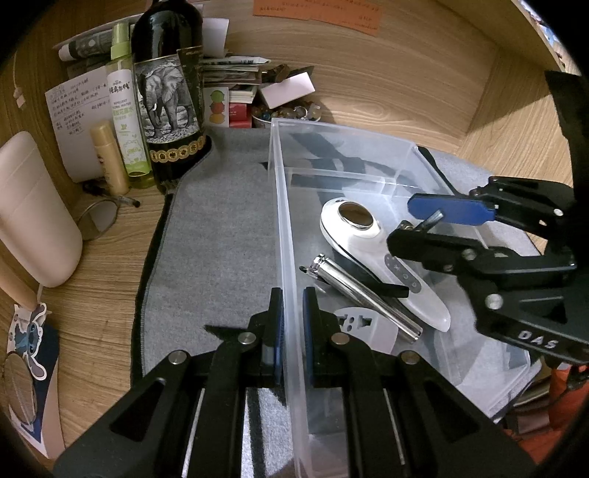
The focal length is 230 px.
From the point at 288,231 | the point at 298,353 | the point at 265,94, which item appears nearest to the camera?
the point at 298,353

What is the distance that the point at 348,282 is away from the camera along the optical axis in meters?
0.159

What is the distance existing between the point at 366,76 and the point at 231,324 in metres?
0.425

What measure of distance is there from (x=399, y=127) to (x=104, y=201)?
1.769 ft

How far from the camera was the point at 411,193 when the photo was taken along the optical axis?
22.9 centimetres

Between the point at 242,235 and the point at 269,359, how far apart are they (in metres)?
0.140

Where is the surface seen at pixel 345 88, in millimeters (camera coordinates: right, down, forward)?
(90, -267, 331)

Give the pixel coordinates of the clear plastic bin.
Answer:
(284,221)

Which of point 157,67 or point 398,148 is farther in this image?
point 398,148

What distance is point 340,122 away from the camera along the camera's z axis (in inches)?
15.15

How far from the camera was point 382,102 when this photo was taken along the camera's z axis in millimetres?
357

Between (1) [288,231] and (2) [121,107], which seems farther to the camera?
(2) [121,107]

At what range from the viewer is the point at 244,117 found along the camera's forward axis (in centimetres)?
25.6

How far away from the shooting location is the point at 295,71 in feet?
0.845

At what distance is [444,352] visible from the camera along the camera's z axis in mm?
145

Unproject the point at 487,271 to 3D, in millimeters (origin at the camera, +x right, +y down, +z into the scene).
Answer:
(80, 14, 67)

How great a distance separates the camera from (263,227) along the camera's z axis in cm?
20.5

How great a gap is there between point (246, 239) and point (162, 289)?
0.084 metres
